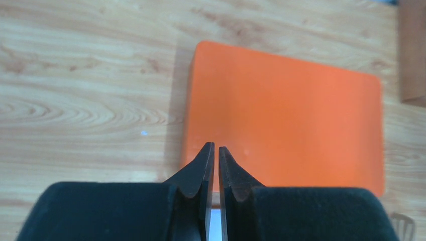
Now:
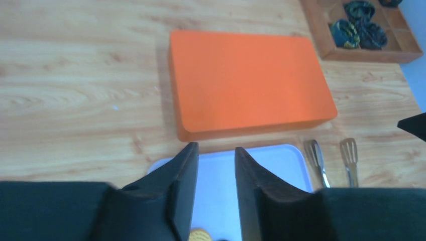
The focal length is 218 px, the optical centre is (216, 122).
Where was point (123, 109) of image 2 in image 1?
[153, 136]
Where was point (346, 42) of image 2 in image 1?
out of view
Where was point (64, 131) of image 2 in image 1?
[83, 154]
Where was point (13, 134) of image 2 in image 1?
[28, 150]
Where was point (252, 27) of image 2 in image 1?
[327, 45]
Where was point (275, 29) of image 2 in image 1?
[354, 52]
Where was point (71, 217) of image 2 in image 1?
on the gripper
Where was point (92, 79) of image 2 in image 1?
[123, 91]
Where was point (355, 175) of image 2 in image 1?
out of view
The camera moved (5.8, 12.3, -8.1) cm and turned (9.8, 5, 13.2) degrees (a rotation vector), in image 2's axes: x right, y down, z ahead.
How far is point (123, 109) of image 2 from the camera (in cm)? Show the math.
In image 1: (153, 136)
Lens distortion: small
Without the rotation = (153, 136) rotated by (-9.8, -5, -13.2) degrees = (139, 192)
Disparity in y = 192 − 109 = 83 px
Pixels from centre = 192 − 122 = 70 px
Depth = (focal length × move down − pixels from centre × move ahead) / disparity = (218 × 12.3 − 70 × (-8.1)) / 83 = (2681.4 − (-567)) / 83 = 3248.4 / 83 = 39.1 cm
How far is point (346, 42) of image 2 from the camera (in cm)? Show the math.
In image 1: out of view, so can't triangulate
Estimated depth ≈ 52.8 cm
